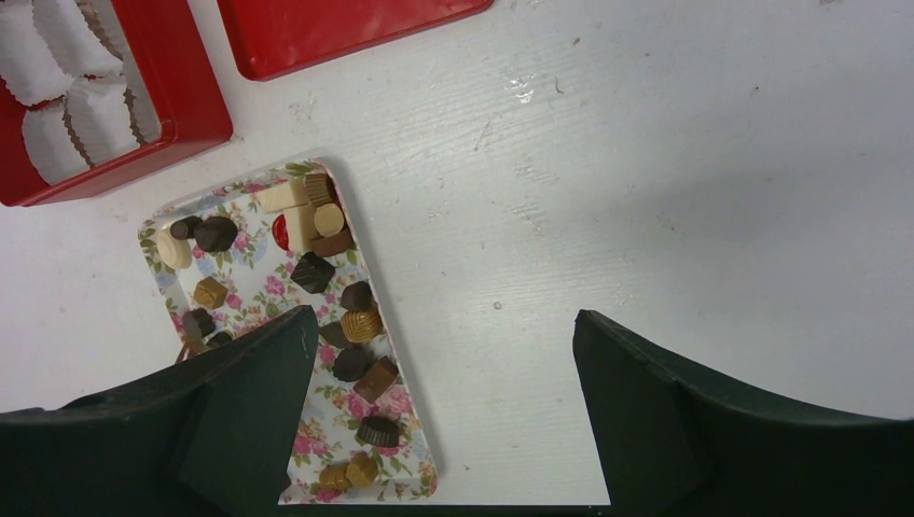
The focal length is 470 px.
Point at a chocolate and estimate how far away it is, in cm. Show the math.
Location: (313, 274)
Edges: (297, 264), (328, 283)
Apparent size = √((328 - 297)² + (283 - 264)²) = 36 px
Physical size ≈ 2.9 cm
Depth = focal length · physical size / apparent size = 470 · 2.9 / 36 = 37.9 cm
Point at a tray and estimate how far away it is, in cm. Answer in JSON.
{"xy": [252, 268], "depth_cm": 40.0}
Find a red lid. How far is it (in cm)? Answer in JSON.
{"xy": [290, 35], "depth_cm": 33.6}
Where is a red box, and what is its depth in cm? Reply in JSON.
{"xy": [156, 22], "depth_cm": 32.3}
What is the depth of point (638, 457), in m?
0.10
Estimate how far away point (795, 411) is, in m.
0.07
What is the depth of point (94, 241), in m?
0.45
